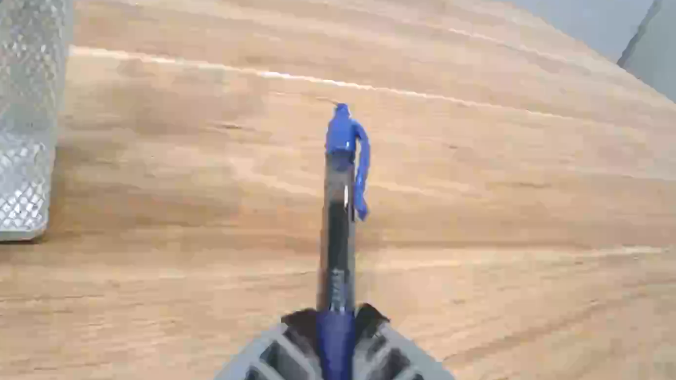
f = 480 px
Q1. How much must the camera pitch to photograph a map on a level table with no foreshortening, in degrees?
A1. 56

